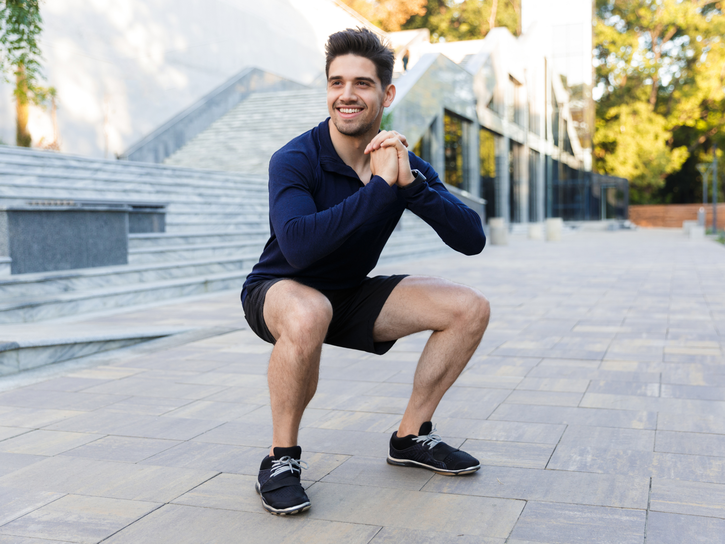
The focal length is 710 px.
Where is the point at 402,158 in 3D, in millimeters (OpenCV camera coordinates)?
(146, -415, 2605)

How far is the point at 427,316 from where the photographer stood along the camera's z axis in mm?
2898

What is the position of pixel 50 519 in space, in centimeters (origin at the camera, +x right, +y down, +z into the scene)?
(-109, 86, 248)

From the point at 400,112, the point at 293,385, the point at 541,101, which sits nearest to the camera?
the point at 293,385

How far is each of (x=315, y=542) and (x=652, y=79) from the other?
51384mm

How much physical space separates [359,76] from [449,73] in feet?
66.6

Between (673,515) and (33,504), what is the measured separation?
2.29 m

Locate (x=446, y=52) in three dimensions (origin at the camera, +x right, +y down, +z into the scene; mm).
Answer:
(3402, -8913, 28984)

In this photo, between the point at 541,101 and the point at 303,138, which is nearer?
the point at 303,138

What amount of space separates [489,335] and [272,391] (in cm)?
386

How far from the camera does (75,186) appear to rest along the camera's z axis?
33.2 ft

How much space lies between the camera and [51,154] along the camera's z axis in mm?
11188

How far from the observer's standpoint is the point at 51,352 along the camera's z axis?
4992 mm

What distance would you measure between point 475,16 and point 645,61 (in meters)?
11.5

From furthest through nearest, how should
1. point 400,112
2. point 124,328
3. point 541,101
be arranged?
point 541,101, point 400,112, point 124,328

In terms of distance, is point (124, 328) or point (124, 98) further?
point (124, 98)

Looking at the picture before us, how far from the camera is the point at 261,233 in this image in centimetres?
1177

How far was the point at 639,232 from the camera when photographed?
36656 mm

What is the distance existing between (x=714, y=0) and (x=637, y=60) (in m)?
5.94

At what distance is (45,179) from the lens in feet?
32.9

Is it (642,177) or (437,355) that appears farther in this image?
(642,177)

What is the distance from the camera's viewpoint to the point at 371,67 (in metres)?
2.76

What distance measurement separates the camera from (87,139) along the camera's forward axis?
17.3 metres
